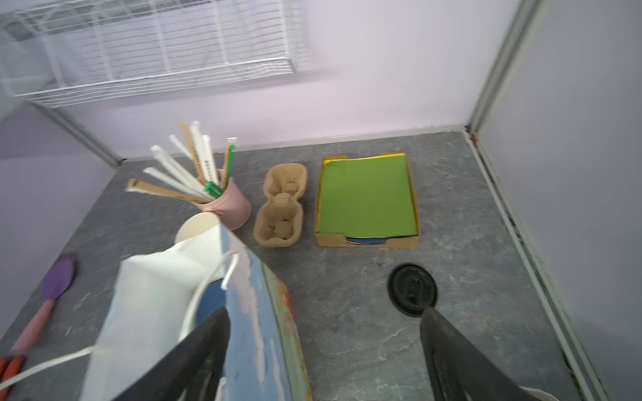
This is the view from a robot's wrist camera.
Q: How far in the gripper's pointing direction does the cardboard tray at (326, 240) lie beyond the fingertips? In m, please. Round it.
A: Only counting the approach direction, the cardboard tray at (326, 240) is forward of the fingertip plane by 0.32 m.
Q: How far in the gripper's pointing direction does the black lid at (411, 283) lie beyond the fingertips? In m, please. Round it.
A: Only counting the approach direction, the black lid at (411, 283) is forward of the fingertip plane by 0.24 m.
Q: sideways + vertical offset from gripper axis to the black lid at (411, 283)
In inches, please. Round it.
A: The alignment correction needed for the black lid at (411, 283) in gripper coordinates is 7 in to the right and 10 in down.
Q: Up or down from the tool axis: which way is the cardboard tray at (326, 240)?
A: In the gripper's own frame, pointing straight at the cardboard tray at (326, 240) requires the gripper to move down.
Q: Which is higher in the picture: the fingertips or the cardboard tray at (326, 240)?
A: In the picture, the cardboard tray at (326, 240) appears higher than the fingertips.
